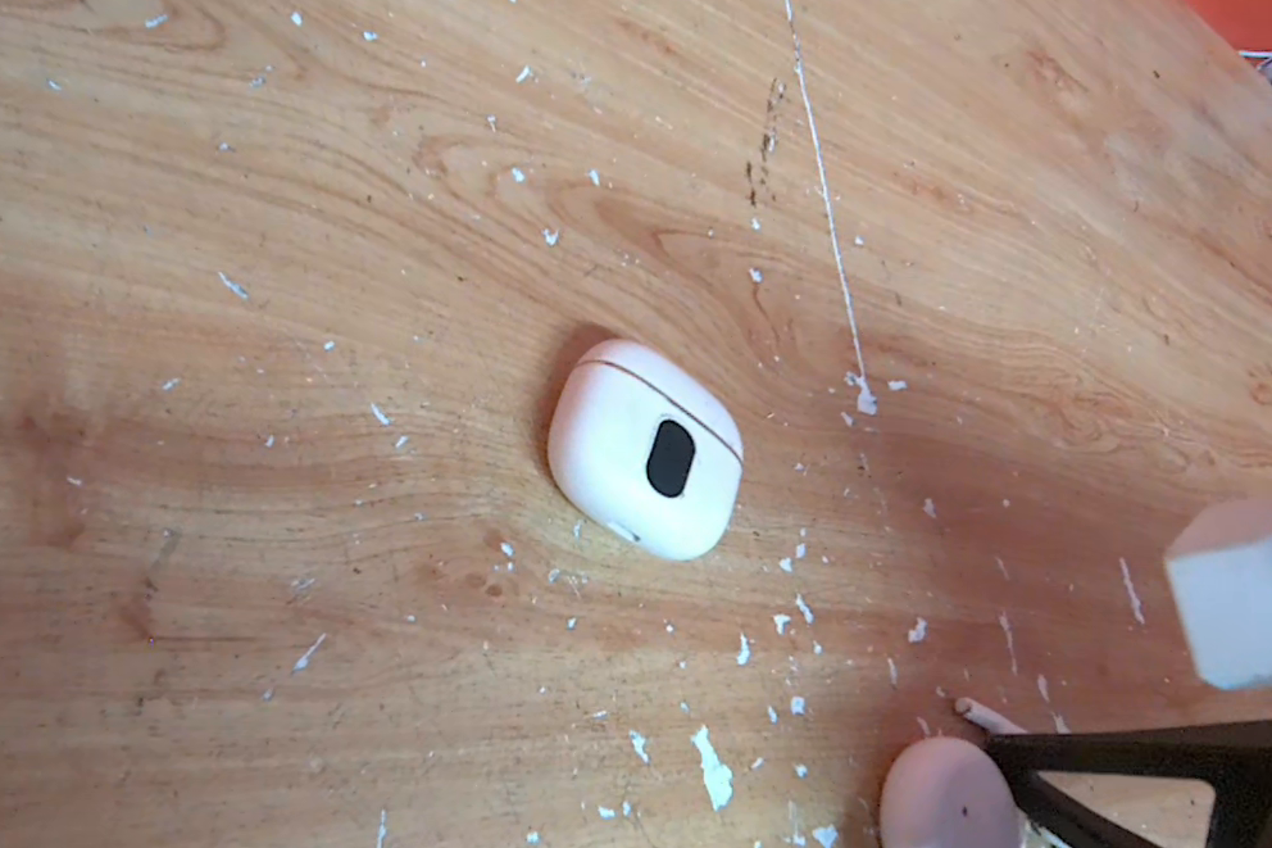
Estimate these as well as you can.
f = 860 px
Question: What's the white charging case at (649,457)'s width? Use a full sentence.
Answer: The white charging case at (649,457) is roughly 5.2 cm across.

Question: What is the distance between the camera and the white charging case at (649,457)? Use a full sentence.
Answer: The white charging case at (649,457) lies at roughly 21.1 cm from the camera.

